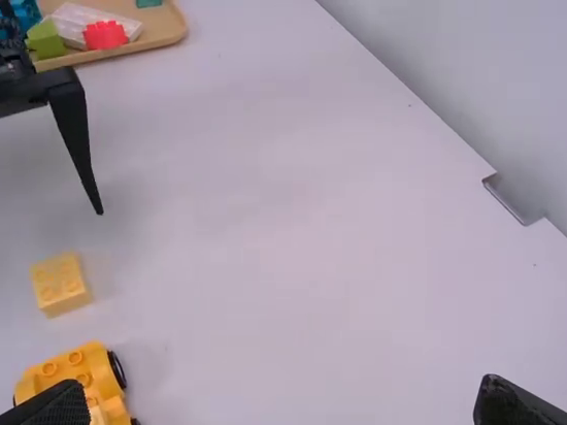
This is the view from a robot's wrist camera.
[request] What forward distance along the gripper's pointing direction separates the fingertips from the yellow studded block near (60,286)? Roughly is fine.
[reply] 7 inches
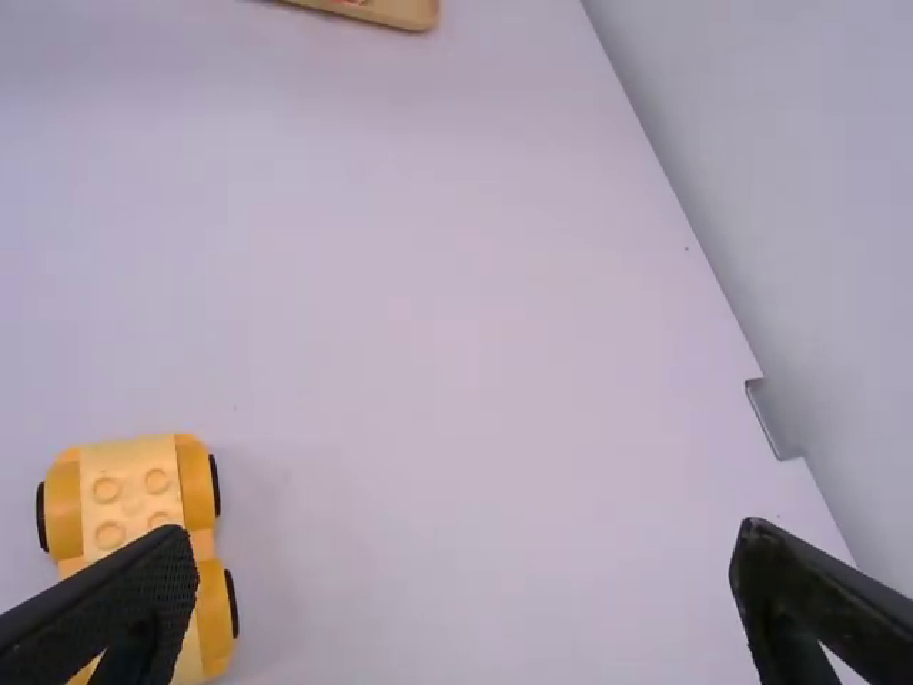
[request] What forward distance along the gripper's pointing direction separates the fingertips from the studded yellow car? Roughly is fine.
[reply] 3 inches
